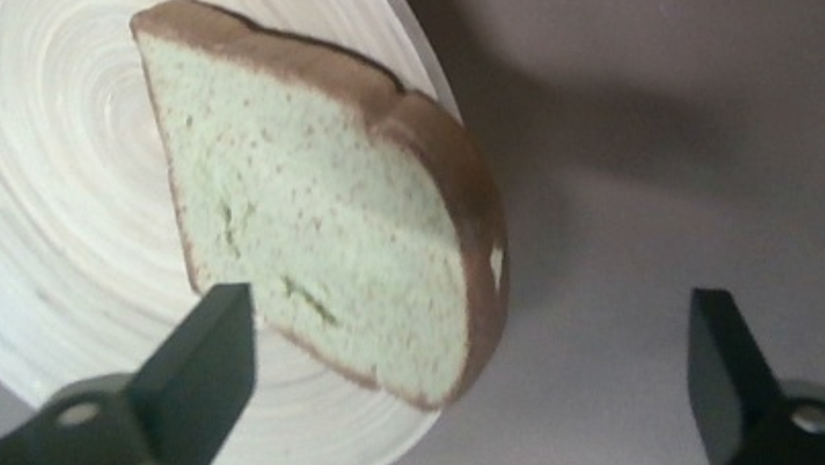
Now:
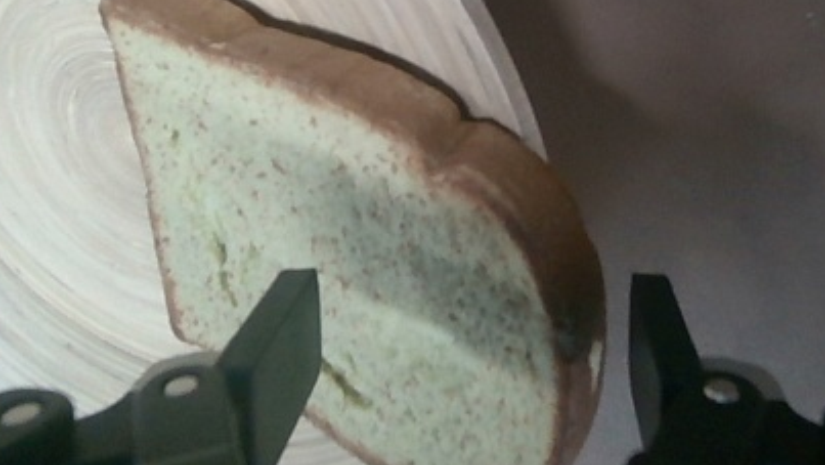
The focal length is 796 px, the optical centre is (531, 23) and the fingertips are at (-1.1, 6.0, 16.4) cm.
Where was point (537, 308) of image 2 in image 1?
[447, 221]
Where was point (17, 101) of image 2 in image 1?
[64, 106]
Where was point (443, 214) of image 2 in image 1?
[379, 157]
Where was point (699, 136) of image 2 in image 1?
[589, 105]
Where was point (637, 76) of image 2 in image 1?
[539, 60]
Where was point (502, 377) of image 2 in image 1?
[430, 281]
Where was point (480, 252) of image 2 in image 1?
[406, 183]
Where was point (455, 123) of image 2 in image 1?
[390, 94]
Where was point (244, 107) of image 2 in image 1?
[239, 92]
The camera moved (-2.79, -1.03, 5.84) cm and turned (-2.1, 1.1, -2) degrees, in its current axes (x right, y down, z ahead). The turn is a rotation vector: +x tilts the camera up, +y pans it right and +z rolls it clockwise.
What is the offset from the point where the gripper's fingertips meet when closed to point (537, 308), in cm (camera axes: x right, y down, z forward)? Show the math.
Same point in image 1: (447, 221)
Lens distortion: small
Corrected for the turn = (447, 221) rotated by (2.1, -1.1, 2) degrees = (426, 187)
Shift in y = 187 - 308 = -121 px
Pixels from centre = 187 - 23 = 164 px
Depth = (focal length * move down - pixels from centre * move ahead) / shift = (796 * (-1.03) - 164 * 5.84) / (-121) = (-819.88 - 957.76) / (-121) = -1777.64 / (-121) = 14.7 cm
Right of the camera = (x - centre x) * depth / focal length = (537 - 531) * 14.7 / 796 = 0.1 cm
Down from the camera = (y - centre y) * depth / focal length = (308 - 23) * 14.7 / 796 = 5.3 cm
Offset = (right, down, depth) - fingertips = (0.1, 5.3, 14.7) - (-1.1, 6.0, 16.4) = (1.2, -0.7, -1.7) cm
Between the fingers? yes
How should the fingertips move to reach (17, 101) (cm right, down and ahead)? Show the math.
Same point in image 1: (64, 106)
Lens distortion: small
Corrected for the turn = (64, 106) rotated by (2.1, -1.1, 2) degrees = (42, 61)
Shift in y = 61 - 101 = -40 px
Pixels from centre = 61 - 23 = 38 px
Depth = (focal length * move down - pixels from centre * move ahead) / shift = (796 * (-1.03) - 38 * 5.84) / (-40) = (-819.88 - 221.92) / (-40) = -1041.8 / (-40) = 26.0 cm
Right of the camera ~ -17.0 cm
Down from the camera ~ 2.6 cm
Offset = (right, down, depth) - fingertips = (-17.0, 2.6, 26.0) - (-1.1, 6.0, 16.4) = (-15.9, -3.4, 9.6) cm
Between the fingers? no
